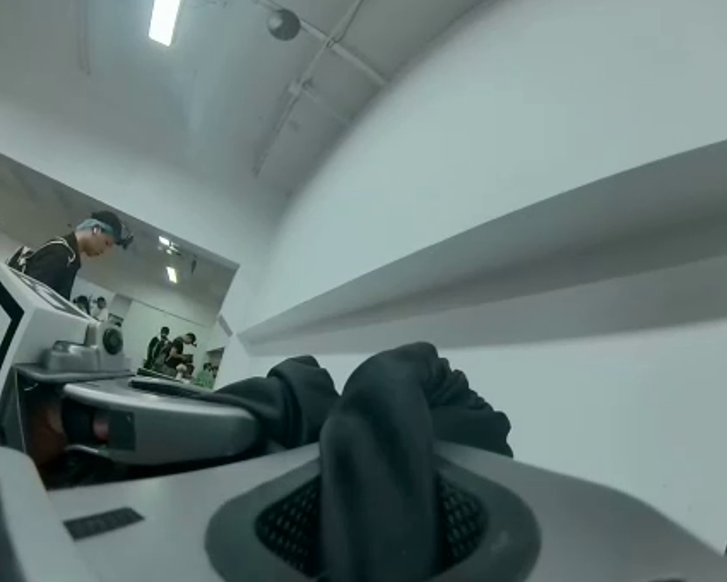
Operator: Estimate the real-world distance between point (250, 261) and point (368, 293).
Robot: around 189.2 cm
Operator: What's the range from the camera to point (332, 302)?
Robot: around 82.7 cm
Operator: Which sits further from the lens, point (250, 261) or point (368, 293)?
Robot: point (250, 261)
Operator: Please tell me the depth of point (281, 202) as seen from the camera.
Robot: around 257.4 cm
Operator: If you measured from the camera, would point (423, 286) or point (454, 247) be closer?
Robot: point (454, 247)
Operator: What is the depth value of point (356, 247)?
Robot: around 70.8 cm
